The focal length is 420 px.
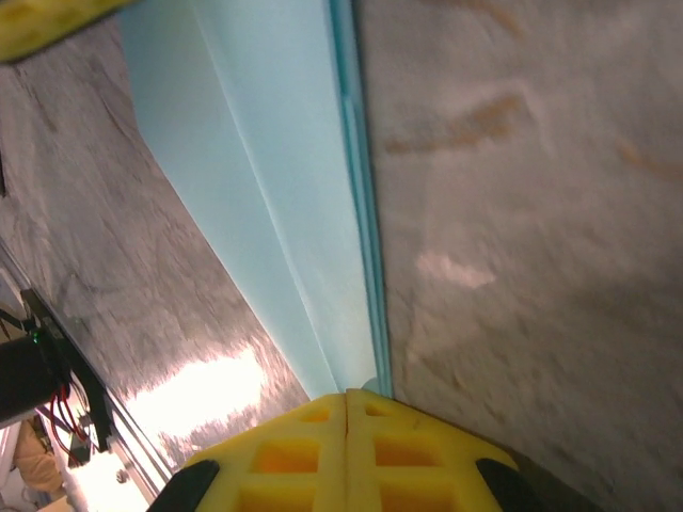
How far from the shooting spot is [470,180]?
0.062m

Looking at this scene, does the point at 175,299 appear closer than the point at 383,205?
No

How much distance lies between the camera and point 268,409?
0.125 meters

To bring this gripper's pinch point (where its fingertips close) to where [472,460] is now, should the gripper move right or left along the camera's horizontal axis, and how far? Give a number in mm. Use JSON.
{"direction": "right", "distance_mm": 19}

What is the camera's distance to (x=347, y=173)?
0.076m

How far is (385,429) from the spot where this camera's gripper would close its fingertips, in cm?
2.2

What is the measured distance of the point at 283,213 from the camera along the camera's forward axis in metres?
0.094

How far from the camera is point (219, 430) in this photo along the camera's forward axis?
158mm

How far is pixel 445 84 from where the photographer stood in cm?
6.0

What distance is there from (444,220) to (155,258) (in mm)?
127

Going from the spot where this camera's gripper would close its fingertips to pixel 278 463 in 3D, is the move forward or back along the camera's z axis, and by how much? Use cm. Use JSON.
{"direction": "back", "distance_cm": 2.1}

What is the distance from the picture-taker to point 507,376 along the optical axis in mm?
66

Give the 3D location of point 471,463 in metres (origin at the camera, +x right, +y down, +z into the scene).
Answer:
(0.019, 0.031, 0.062)

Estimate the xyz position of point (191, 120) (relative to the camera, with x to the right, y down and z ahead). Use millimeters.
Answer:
(-41, -37, 113)

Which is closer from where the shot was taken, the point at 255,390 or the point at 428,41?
the point at 428,41

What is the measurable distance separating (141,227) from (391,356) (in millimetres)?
121

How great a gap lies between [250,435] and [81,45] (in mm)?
161

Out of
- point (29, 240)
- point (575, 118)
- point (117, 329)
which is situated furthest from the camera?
point (29, 240)

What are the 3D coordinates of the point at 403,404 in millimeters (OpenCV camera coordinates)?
(12, 30, 84)

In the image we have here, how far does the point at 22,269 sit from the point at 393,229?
49.1 centimetres

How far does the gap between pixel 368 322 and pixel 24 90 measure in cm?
26.0

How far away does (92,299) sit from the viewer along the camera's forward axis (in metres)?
0.248

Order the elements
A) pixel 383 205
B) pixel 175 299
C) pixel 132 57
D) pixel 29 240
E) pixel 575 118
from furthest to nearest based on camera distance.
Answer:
pixel 29 240
pixel 175 299
pixel 132 57
pixel 383 205
pixel 575 118

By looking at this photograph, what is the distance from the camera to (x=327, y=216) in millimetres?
84

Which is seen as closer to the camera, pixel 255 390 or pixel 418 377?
pixel 418 377

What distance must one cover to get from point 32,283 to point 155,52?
390 mm

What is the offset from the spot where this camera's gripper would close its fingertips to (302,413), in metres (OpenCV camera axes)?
(-0.009, -0.005, -0.013)
